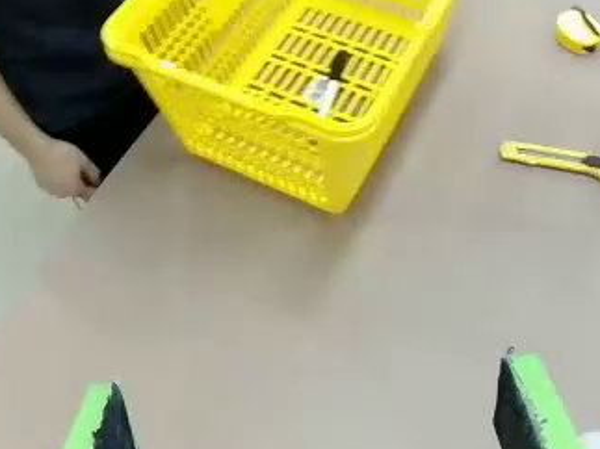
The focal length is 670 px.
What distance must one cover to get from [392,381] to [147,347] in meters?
0.23

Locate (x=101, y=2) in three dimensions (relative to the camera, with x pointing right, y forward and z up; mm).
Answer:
(-252, 795, 281)

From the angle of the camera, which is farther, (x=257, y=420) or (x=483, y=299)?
(x=483, y=299)

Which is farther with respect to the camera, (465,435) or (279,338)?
(279,338)

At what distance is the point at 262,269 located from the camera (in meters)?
0.65

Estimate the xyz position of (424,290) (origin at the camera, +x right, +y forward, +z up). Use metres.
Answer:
(0.118, 0.629, -0.063)

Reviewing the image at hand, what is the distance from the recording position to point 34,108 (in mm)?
890

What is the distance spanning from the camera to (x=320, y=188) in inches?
24.31

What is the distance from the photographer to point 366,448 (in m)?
0.56

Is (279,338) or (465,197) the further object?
(465,197)

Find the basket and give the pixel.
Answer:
[251,125]

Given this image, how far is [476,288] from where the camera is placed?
0.63 meters

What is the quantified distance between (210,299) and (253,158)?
14.0cm

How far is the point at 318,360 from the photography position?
600mm

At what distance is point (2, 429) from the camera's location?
0.57 meters

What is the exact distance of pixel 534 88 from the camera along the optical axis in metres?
0.75

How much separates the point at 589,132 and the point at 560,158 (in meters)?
0.06

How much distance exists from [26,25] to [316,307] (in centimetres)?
50.1
